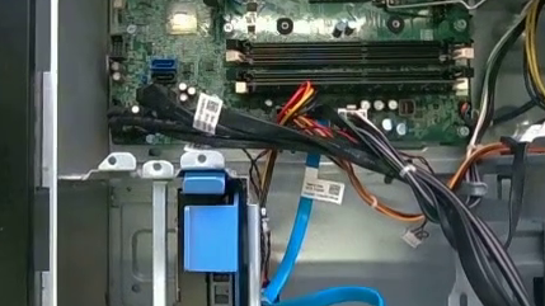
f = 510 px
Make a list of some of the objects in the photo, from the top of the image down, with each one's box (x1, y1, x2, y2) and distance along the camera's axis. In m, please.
1. black RAM slot: [229, 39, 448, 52]; 0.335 m
2. black RAM slot: [244, 44, 447, 57]; 0.331 m
3. black RAM slot: [246, 51, 445, 69]; 0.331 m
4. black RAM slot: [236, 70, 462, 93]; 0.316 m
5. black RAM slot: [244, 77, 451, 98]; 0.327 m
6. silver metal bracket: [180, 150, 225, 170]; 0.202 m
7. silver metal bracket: [65, 152, 137, 180]; 0.202 m

